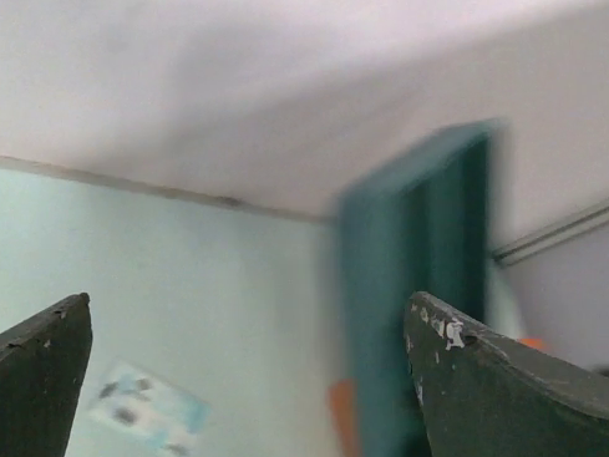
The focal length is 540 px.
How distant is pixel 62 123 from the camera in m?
0.475

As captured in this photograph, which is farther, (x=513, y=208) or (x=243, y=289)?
(x=513, y=208)

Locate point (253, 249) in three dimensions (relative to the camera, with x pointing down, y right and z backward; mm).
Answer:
(26, -63, -642)

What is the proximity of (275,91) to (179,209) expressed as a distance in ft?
0.626

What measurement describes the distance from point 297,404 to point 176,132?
1.041 feet

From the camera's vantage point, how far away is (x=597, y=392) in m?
0.084

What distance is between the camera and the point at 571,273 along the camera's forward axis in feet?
3.008

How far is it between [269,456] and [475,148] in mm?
378

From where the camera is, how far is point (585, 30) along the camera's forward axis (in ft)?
1.636

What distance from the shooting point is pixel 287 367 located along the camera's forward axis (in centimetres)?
59.9

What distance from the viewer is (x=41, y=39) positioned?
38.6 cm

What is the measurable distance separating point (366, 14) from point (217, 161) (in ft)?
0.742

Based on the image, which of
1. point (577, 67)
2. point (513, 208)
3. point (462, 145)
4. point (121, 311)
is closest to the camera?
point (462, 145)

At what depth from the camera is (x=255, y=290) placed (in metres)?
0.619

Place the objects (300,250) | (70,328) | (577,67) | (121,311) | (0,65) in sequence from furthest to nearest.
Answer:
(300,250), (577,67), (121,311), (0,65), (70,328)

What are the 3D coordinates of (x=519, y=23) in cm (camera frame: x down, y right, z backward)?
(-17.3, 18.0, -47.3)

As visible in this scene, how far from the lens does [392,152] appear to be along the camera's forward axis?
627 millimetres

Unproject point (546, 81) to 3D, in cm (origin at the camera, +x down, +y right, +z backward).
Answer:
(-14.5, 23.7, -55.6)

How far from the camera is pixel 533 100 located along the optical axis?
582mm

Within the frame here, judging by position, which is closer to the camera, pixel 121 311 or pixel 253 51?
pixel 253 51

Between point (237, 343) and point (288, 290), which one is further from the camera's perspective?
point (288, 290)

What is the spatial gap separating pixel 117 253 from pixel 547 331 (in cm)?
73.1

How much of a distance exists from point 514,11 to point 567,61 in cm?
10.9
